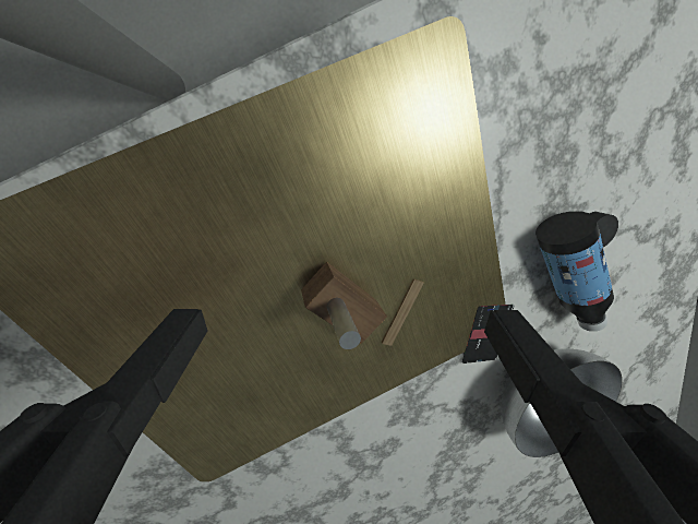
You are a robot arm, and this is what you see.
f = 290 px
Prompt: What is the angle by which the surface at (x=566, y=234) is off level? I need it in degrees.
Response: 90 deg.

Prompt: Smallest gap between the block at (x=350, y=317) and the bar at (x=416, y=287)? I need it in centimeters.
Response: 3.0 centimetres.

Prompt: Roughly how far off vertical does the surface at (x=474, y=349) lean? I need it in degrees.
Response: 90 deg.

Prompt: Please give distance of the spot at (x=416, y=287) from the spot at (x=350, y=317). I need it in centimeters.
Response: 10.8 centimetres.

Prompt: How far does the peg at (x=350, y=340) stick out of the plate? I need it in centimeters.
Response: 5.1 centimetres.

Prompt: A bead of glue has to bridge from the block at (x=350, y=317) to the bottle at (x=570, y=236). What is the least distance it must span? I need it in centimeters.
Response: 18.7 centimetres.

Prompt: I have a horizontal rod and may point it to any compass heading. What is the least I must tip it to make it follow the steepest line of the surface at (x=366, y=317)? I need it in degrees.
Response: 0 deg.

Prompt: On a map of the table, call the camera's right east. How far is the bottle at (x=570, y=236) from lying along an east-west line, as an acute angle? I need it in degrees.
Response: 55 deg.

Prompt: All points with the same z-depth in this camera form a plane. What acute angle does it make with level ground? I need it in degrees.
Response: 27 deg.

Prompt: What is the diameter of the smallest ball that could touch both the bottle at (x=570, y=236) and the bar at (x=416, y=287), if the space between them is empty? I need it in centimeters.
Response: 13.3 centimetres.

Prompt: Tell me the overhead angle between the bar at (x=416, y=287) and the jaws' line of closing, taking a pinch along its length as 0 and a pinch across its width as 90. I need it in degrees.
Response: 67 deg.

